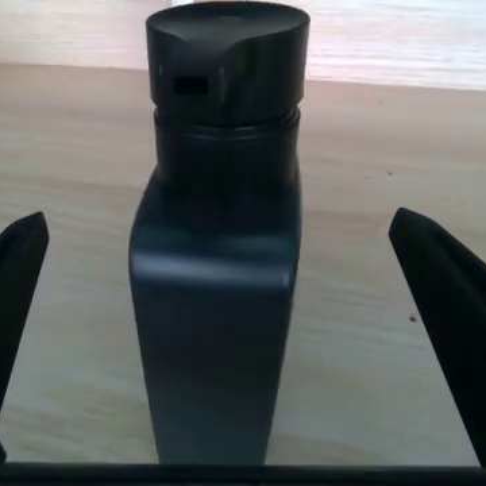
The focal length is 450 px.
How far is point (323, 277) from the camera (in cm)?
22.5
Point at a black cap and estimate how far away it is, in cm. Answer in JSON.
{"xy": [226, 46], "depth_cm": 7.2}
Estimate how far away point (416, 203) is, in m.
0.266
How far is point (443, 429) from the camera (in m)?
0.163
